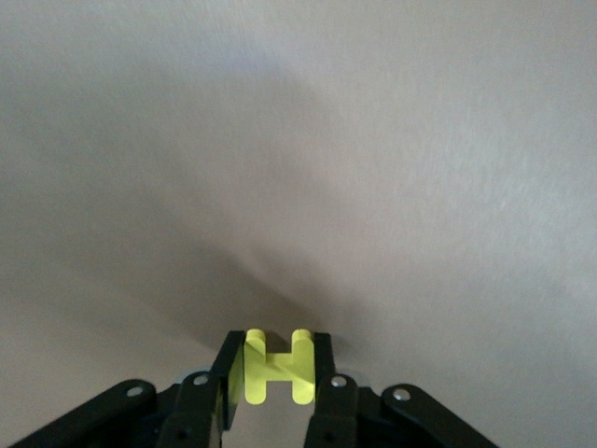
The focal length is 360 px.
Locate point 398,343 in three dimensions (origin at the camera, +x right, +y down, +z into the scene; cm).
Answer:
(4.3, 5.1, 15.9)

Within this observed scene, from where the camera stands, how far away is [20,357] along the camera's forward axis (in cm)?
17.9

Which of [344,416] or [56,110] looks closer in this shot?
[344,416]

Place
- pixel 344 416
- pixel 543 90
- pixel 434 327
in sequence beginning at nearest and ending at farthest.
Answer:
pixel 344 416, pixel 543 90, pixel 434 327

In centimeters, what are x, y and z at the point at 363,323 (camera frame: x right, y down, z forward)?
(2.7, 4.2, 15.8)

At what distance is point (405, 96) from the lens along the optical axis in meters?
0.14

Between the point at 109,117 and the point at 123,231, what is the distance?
4.8 centimetres

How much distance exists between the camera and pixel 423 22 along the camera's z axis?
12.9 centimetres

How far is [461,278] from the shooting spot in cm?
14.9

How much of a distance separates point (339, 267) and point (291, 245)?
0.02m

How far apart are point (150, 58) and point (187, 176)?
4.8cm

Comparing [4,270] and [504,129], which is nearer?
[504,129]

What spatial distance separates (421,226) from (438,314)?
1.56 inches

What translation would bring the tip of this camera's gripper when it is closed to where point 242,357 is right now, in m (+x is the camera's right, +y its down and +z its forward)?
(-0.014, -0.008, -0.013)

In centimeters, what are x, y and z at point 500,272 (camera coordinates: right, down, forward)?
(8.2, 1.8, 14.7)

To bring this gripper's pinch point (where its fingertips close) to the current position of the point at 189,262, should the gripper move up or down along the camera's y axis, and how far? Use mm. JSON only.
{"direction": "up", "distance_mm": 47}

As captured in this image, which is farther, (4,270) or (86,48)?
(4,270)

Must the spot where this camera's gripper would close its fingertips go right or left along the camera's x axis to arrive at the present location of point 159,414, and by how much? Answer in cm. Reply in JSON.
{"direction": "left", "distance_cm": 3.2}

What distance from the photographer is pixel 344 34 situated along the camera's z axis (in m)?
0.13

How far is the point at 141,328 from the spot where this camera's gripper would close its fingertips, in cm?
6.7

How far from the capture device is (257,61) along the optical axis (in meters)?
0.14

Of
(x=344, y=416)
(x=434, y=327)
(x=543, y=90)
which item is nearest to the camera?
(x=344, y=416)

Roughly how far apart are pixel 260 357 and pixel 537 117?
0.462ft

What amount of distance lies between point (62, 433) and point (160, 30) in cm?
13.7

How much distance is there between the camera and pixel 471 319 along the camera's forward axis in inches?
6.03

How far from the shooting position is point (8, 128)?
0.15m

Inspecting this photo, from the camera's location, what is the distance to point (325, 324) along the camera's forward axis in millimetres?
159
